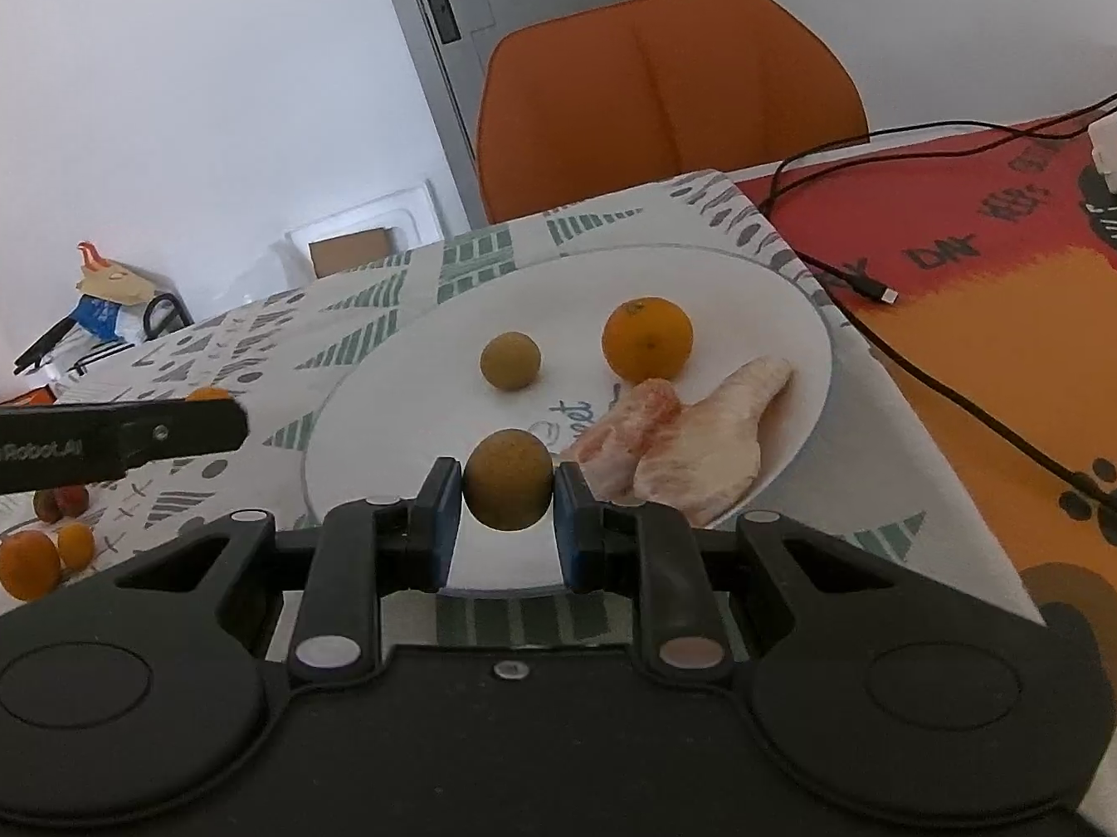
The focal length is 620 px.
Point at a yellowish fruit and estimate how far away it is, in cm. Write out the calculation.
Pixel: (509, 359)
Endpoints: (480, 361), (540, 361)
Apparent size = 540 - 480 = 60 px
True size ~ 2.7 cm
Distance = focal length * true size / apparent size = 620 * 2.7 / 60 = 27.9 cm
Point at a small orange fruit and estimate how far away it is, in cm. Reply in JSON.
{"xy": [76, 543], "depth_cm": 26.0}
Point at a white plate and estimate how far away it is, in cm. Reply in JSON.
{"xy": [417, 401], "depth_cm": 27.7}
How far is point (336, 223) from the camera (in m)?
1.739
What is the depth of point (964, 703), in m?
0.039
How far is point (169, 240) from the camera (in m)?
1.758
